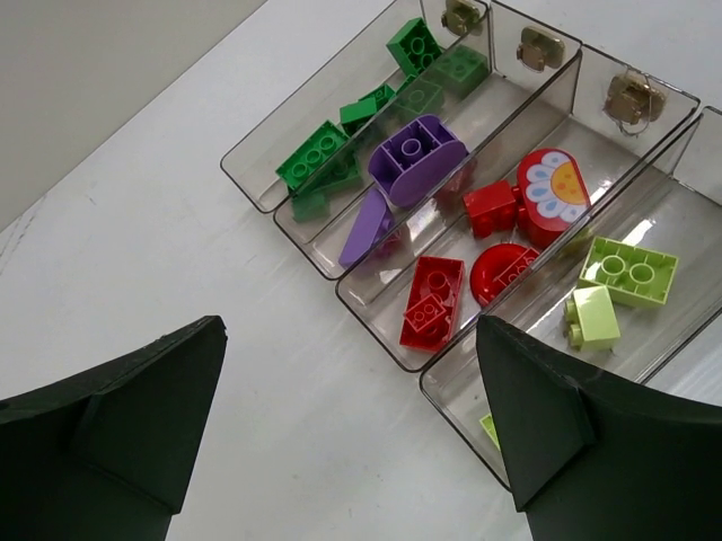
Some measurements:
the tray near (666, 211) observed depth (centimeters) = 29
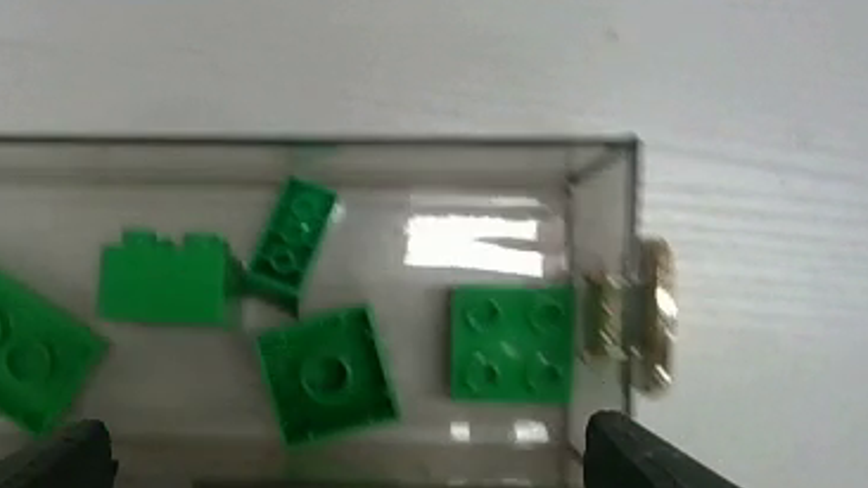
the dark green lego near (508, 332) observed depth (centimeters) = 25
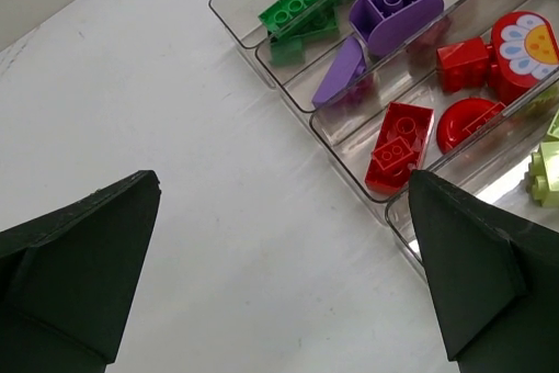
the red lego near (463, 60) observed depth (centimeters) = 30
